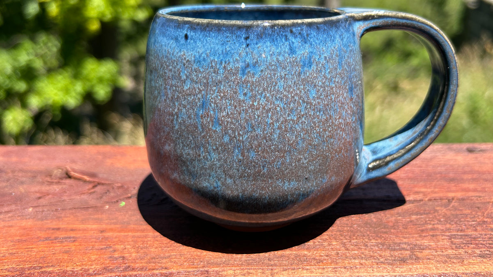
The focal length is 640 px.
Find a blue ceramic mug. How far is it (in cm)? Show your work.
Position in the image: (275, 109)
Endpoints: (144, 123), (455, 88)
Apparent span = √((455 − 144)² + (123 − 88)²) = 313 px
Real span ≈ 11.4 cm
Distance from the camera = focal length × real span ÷ apparent span = 640 × 11.4 ÷ 313 = 23.3 cm
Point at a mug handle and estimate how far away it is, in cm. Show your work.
Position in the image: (428, 110)
Endpoints: (400, 167), (418, 17)
Apparent span = √((418 − 400)² + (167 − 17)²) = 151 px
Real span ≈ 6.2 cm
Distance from the camera = focal length × real span ÷ apparent span = 640 × 6.2 ÷ 151 = 26.3 cm
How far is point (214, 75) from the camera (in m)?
0.226
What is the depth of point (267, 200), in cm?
23.4
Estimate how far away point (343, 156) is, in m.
0.242
